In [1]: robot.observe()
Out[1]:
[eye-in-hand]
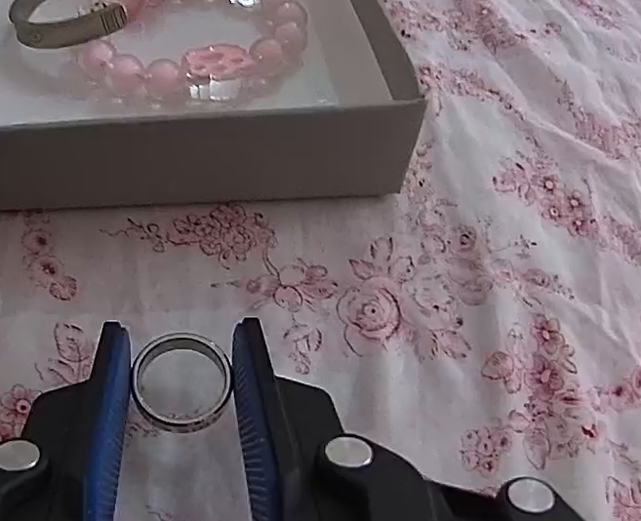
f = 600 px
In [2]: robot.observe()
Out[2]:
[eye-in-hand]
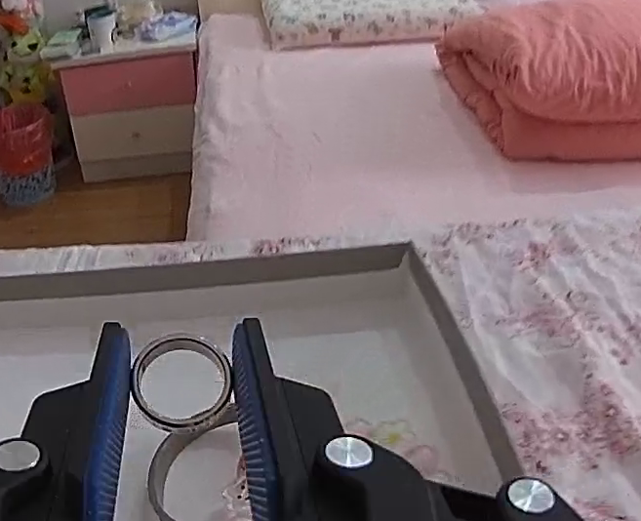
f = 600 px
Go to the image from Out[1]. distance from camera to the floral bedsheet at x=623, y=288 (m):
0.166
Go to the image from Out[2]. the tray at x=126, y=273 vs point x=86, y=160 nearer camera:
tray at x=126, y=273
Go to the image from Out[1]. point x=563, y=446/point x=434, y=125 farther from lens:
point x=434, y=125
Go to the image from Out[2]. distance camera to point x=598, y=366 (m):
0.266
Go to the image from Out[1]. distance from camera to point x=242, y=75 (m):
0.184
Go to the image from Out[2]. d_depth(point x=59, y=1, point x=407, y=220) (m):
0.914
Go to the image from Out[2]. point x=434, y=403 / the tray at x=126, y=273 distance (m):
0.158
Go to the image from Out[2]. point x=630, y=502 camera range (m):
0.206
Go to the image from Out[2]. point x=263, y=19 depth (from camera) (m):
1.851
